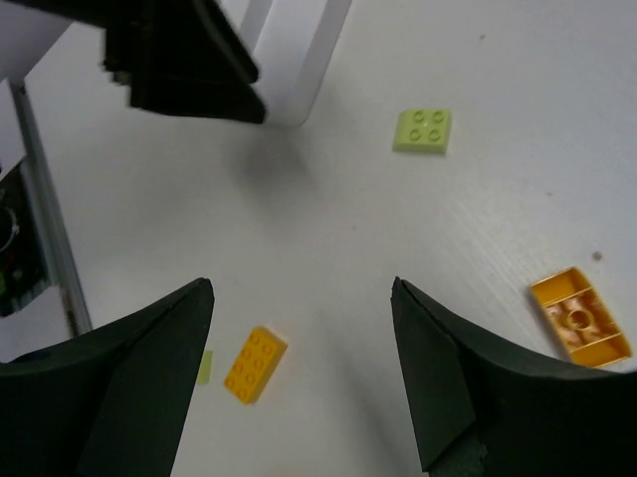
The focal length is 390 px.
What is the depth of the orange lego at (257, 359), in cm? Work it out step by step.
Physical size ≈ 6.6 cm
Endpoints: (237, 396), (272, 334)
Size in pixels = √((272 − 237)² + (396 − 334)²) = 71 px
Distance from the camera = focal length × physical size / size in pixels = 390 × 6.6 / 71 = 36.3 cm
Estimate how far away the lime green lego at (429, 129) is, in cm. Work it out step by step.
Physical size ≈ 4.5 cm
Endpoints: (396, 128), (449, 131)
Size in pixels = √((449 − 396)² + (131 − 128)²) = 53 px
Distance from the camera = focal length × physical size / size in pixels = 390 × 4.5 / 53 = 33.1 cm
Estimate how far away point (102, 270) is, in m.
0.490
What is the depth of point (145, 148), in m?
0.496
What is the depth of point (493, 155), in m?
0.317
